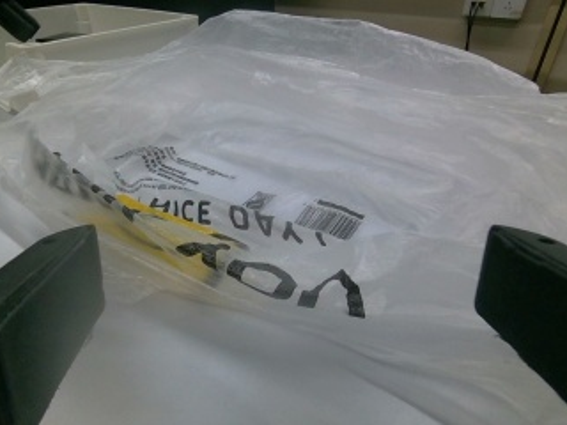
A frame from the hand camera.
Depth comparison between pixel (497,250) and pixel (52,349): which is farther?
Pixel (497,250).

Estimate, in the real 3D scene, the distance from pixel (52,349) to pixel (477,340). (Unit: mm)
Approximately 159 mm.

How far apart are pixel (381,22) and pixel (186,296) in real space, point to point? (Unit: mm)
Approximately 1606 mm.

Is the distance from the camera to pixel (477,340) greater than the distance to pixel (381,22)?
No.

